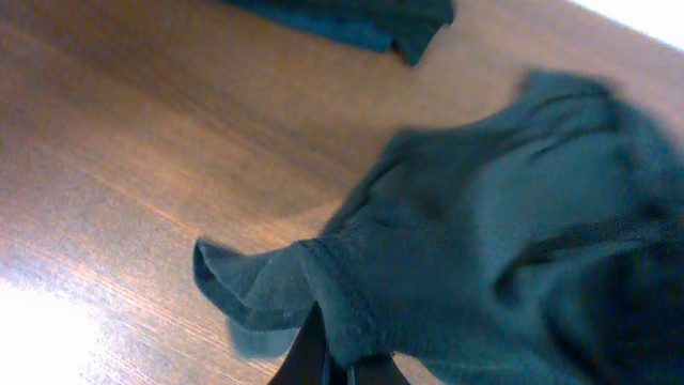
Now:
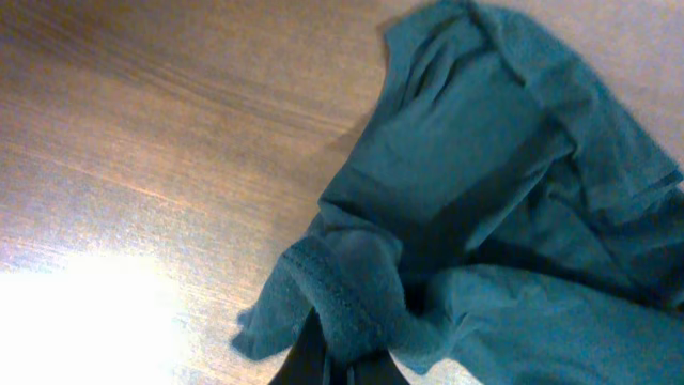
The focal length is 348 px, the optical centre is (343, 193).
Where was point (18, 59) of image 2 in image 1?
[74, 68]
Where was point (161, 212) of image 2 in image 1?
[172, 236]
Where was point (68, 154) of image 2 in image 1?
[94, 162]
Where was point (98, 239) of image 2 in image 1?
[100, 252]
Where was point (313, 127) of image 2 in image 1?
[339, 181]
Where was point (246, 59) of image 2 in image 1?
[286, 107]
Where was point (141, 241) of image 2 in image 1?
[144, 262]
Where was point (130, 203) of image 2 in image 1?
[143, 222]
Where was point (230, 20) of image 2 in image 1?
[278, 71]
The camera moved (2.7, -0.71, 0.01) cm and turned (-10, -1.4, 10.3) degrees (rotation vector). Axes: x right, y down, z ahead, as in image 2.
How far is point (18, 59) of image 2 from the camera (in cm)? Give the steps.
Match in image 1: (74, 68)
Lens distortion: small
Corrected for the turn = (74, 68) rotated by (10, 1.4, -10.3) degrees = (45, 52)
Parallax in x = 45 - 18 = 27 px
Pixels from centre = 45 - 343 = -298 px
Depth = (focal length * move right - pixels from centre * move ahead) / parallax = (348 * 2.7 - (-298) * 0.01) / 27 = (939.6 - (-2.98)) / 27 = 942.58 / 27 = 34.9 cm
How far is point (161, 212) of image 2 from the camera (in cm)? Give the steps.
Match in image 1: (172, 236)
Lens distortion: small
Corrected for the turn = (172, 236) rotated by (10, 1.4, -10.3) degrees = (189, 204)
Parallax in x = 189 - 161 = 28 px
Pixels from centre = 189 - 343 = -154 px
Depth = (focal length * move right - pixels from centre * move ahead) / parallax = (348 * 2.7 - (-154) * 0.01) / 28 = (939.6 - (-1.54)) / 28 = 941.14 / 28 = 33.6 cm
